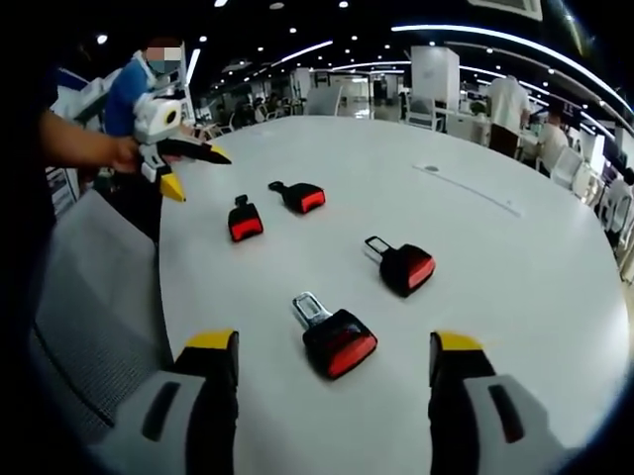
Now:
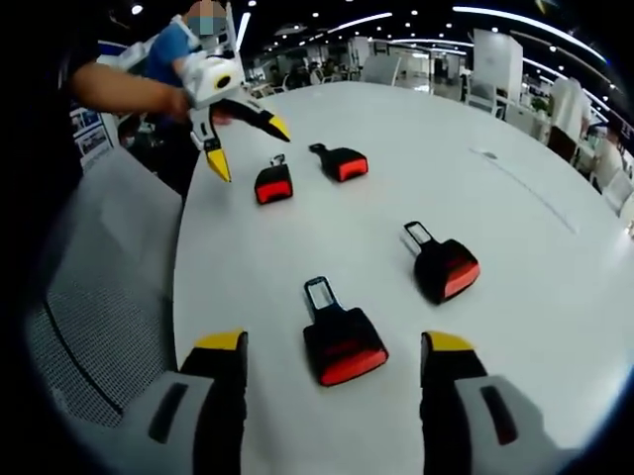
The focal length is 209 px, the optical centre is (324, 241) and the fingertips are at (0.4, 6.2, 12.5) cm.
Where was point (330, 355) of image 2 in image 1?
[332, 347]
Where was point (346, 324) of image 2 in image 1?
[337, 322]
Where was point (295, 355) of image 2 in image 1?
[298, 360]
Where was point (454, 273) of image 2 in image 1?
[413, 269]
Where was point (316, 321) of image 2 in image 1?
[310, 327]
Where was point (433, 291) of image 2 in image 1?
[399, 286]
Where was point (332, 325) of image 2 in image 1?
[325, 326]
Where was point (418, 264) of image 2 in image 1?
[382, 269]
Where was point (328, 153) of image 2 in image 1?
[288, 190]
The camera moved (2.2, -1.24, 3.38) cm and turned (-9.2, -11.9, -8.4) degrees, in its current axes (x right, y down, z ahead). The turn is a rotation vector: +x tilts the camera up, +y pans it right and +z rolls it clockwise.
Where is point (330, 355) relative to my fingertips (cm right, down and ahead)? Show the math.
In image 1: (332, 347)
Lens distortion: noticeable, but triangulation still works here
Corrected for the turn = (332, 347) rotated by (9.2, 11.9, 8.4) degrees = (362, 313)
Shift in y = 313 - 355 = -42 px
Pixels from centre = 313 - 241 = 72 px
Depth = (focal length · move down - pixels from centre · move ahead) / shift = (209 · (-1.24) - 72 · 3.38) / (-42) = (-259.16 - 243.36) / (-42) = -502.52 / (-42) = 12.0 cm
Right of the camera ≈ 0.4 cm
Down from the camera ≈ 7.3 cm
From the fingertips = (right, down, depth) - fingertips = (0.4, 7.3, 12.0) - (0.4, 6.2, 12.5) = (0.0, 1.1, -0.5) cm
Between the fingers? maybe
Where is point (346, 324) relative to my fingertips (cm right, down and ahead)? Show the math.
In image 1: (337, 322)
Lens distortion: small
Corrected for the turn = (337, 322) rotated by (9.2, 11.9, 8.4) degrees = (370, 291)
Shift in y = 291 - 324 = -33 px
Pixels from centre = 291 - 241 = 50 px
Depth = (focal length · move down - pixels from centre · move ahead) / shift = (209 · (-1.24) - 50 · 3.38) / (-33) = (-259.16 - 169) / (-33) = -428.16 / (-33) = 13.0 cm
Right of the camera ≈ 1.4 cm
Down from the camera ≈ 5.4 cm
From the fingertips = (right, down, depth) - fingertips = (1.4, 5.4, 13.0) - (0.4, 6.2, 12.5) = (1.0, -0.8, 0.5) cm
Between the fingers? yes
